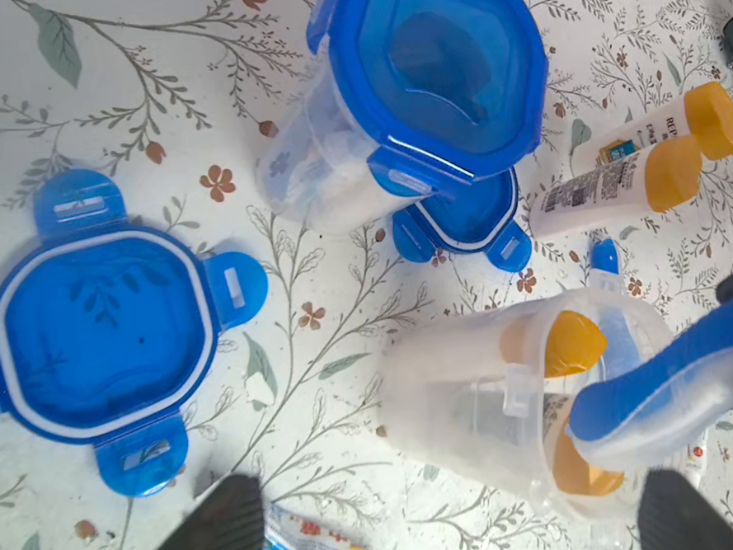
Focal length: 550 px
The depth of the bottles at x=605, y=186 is 302 mm.
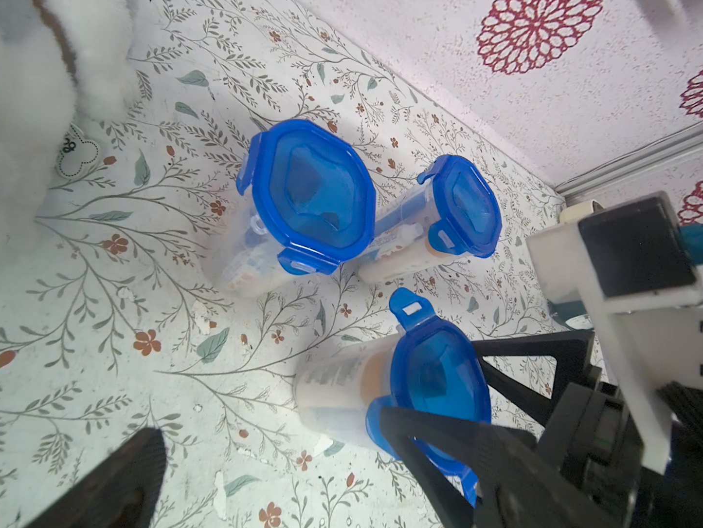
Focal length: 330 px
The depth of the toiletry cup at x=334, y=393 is 243 mm.
